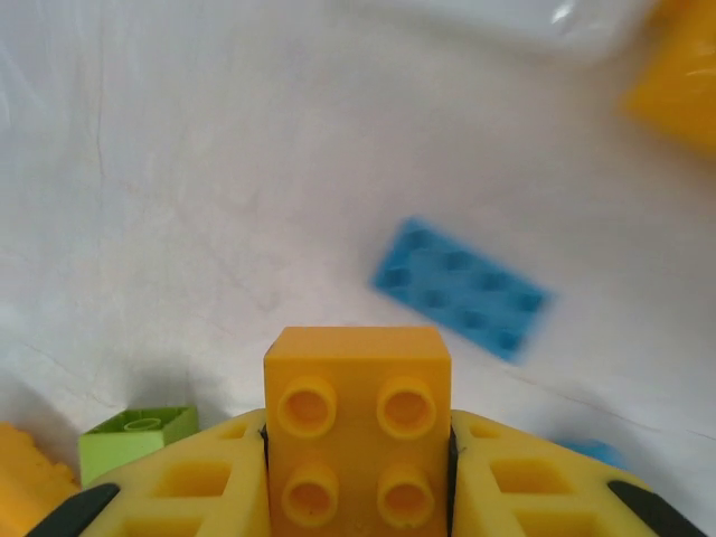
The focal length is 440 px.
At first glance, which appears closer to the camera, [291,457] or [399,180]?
[291,457]

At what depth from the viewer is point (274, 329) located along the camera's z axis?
0.189m

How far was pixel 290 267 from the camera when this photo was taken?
0.189 metres

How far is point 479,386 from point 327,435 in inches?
4.95

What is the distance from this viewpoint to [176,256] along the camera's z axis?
7.51 inches

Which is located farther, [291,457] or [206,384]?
[206,384]

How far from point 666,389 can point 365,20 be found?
20.3 centimetres

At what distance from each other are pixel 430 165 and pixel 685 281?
118mm

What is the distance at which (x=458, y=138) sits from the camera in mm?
188

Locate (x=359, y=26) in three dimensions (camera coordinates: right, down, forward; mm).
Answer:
(3, -106, 190)

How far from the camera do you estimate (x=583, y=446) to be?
165 millimetres

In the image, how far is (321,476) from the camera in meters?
0.074

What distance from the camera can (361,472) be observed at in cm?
7.6

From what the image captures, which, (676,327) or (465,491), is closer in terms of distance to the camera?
(465,491)

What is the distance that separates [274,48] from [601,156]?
0.148 metres

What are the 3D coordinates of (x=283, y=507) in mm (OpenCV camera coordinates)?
(-10, 34, 63)

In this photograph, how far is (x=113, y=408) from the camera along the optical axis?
0.625ft

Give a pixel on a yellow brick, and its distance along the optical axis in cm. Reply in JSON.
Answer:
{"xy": [358, 436], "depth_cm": 7.6}
